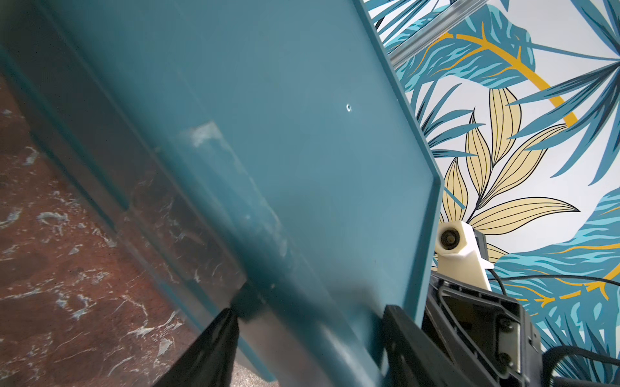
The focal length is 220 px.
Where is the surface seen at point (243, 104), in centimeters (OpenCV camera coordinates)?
(-2.2, -2.8, 7.3)

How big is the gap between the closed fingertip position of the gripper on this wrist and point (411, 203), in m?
0.10

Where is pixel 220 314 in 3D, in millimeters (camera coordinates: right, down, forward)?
(-34, 43, 82)

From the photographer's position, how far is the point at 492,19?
20.09 inches

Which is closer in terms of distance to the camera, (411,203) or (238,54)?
(238,54)

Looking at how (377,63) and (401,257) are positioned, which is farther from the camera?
(377,63)

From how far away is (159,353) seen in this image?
0.686ft

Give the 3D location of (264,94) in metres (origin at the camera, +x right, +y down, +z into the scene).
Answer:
(-0.017, -0.034, 0.081)

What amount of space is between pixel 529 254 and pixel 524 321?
569mm

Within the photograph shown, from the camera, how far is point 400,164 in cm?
15.3

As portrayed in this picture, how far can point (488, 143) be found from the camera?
0.55 m

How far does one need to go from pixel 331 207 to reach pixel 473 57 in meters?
0.69

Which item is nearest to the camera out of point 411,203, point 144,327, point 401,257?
point 401,257

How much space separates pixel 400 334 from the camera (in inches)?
3.02

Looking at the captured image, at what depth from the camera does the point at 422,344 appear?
69mm

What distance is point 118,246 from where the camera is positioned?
0.21 metres

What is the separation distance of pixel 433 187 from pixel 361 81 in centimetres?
10.0

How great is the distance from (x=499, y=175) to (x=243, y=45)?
69.0cm

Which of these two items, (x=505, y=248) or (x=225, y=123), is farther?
(x=505, y=248)

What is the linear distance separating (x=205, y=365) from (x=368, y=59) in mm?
183

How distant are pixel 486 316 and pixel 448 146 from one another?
57.3 cm

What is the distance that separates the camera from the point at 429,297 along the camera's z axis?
13.2cm

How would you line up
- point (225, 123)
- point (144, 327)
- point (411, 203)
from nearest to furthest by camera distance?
point (225, 123)
point (411, 203)
point (144, 327)

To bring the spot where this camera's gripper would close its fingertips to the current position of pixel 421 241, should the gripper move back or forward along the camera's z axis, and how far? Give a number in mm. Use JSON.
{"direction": "forward", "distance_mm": 40}

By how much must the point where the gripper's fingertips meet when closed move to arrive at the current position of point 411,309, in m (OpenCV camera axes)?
(0.049, 0.002, 0.009)

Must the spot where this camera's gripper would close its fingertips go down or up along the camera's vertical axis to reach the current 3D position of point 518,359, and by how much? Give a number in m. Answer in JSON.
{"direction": "down", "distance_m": 0.044}

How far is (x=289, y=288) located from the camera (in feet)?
0.20
